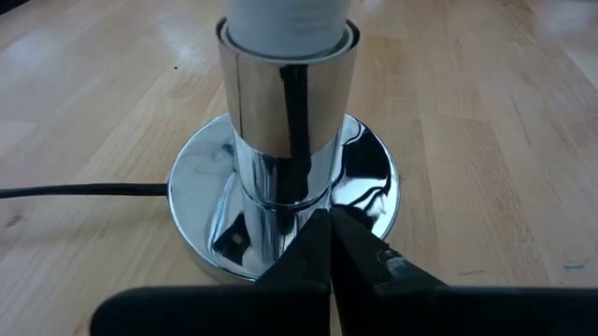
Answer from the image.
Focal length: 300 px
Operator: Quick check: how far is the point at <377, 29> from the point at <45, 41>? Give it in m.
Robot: 0.228 meters
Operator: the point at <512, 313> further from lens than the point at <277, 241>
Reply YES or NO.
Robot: NO
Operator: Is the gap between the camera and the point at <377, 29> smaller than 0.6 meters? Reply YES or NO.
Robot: YES
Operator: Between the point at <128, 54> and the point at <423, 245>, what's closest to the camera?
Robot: The point at <423, 245>
